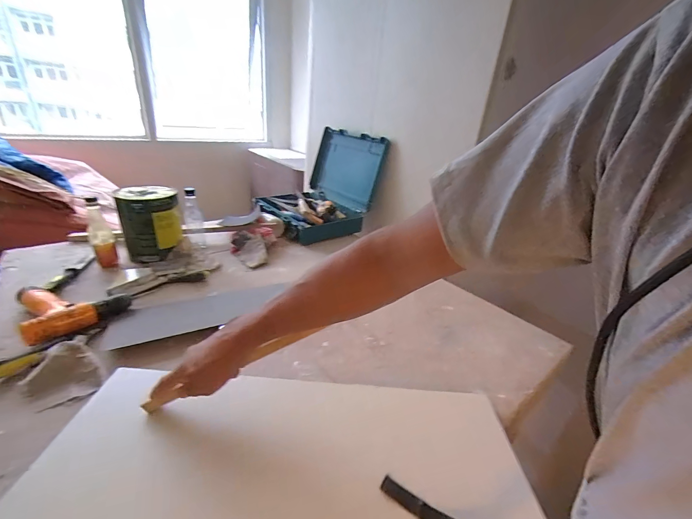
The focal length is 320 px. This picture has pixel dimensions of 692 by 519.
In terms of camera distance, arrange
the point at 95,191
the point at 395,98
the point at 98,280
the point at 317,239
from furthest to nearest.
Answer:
1. the point at 95,191
2. the point at 395,98
3. the point at 317,239
4. the point at 98,280

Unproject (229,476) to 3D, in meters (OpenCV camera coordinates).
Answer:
(-0.167, 0.310, 0.451)

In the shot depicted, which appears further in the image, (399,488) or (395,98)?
(395,98)

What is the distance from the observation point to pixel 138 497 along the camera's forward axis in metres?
0.408

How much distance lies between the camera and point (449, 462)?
50.2cm

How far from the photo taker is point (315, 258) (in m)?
1.059

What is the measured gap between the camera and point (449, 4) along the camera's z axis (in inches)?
49.19

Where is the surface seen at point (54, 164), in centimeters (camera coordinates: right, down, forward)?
(-147.1, -48.2, 159.5)

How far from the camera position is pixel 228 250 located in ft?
3.458

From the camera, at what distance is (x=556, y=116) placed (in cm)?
21.0

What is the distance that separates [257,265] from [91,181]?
1.348 meters

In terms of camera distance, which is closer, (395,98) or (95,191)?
(395,98)

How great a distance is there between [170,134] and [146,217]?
1.604 metres

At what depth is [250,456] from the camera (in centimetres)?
47.8

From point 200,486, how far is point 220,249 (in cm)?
74.5

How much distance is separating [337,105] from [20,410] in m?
1.391

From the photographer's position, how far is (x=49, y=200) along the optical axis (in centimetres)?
123.6

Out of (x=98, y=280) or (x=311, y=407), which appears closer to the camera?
(x=311, y=407)

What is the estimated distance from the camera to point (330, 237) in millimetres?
1192

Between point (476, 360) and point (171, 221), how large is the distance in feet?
2.942

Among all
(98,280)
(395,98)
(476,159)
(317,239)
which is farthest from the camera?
(395,98)

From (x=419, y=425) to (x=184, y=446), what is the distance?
0.376m

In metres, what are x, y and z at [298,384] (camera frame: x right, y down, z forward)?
(-0.086, 0.226, 0.570)
